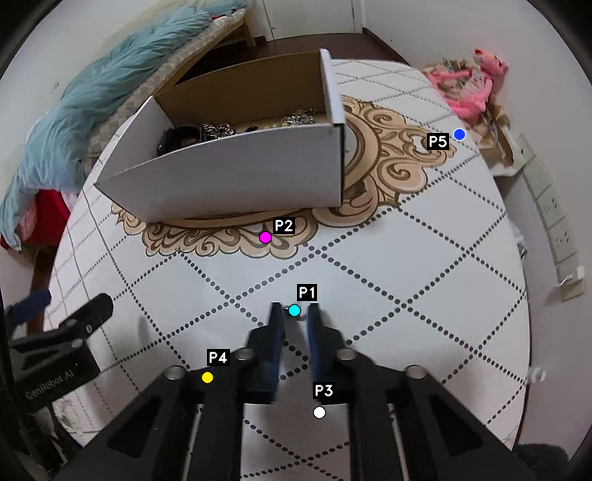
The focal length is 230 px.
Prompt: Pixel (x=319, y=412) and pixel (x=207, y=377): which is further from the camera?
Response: Pixel (x=319, y=412)

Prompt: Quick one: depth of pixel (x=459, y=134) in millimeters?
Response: 161 mm

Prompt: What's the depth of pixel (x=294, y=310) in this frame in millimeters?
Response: 130 mm

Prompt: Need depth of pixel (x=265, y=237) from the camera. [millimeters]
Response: 152 mm

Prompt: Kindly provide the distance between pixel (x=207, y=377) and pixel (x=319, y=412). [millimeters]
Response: 73 mm

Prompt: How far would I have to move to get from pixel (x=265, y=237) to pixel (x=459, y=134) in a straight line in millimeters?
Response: 214 mm

